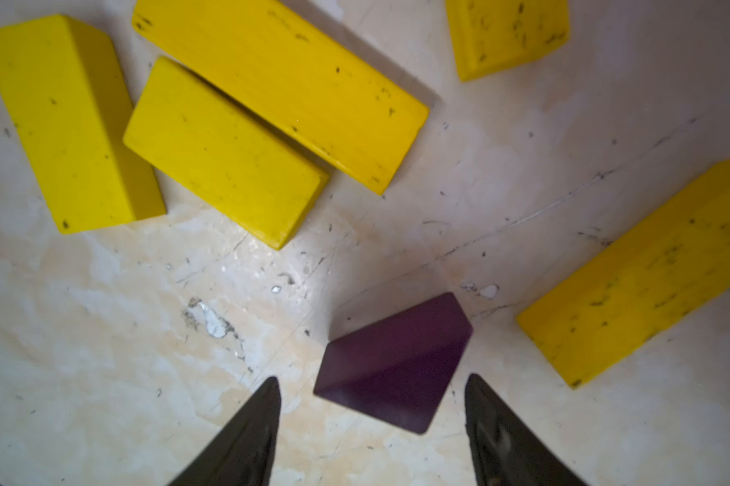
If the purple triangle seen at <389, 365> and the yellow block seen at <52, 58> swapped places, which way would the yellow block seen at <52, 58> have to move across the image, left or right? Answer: right
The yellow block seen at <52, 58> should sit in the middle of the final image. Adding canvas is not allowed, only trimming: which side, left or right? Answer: right
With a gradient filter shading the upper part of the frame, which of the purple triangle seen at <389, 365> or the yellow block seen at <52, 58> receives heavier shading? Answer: the yellow block
